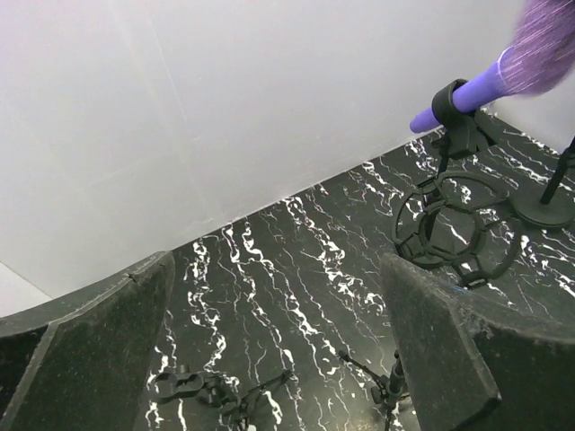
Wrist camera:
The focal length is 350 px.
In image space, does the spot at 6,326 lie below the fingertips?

Yes.

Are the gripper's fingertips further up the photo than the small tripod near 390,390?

Yes.

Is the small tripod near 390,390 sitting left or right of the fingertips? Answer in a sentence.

The lateral correction needed for the small tripod near 390,390 is to the right.

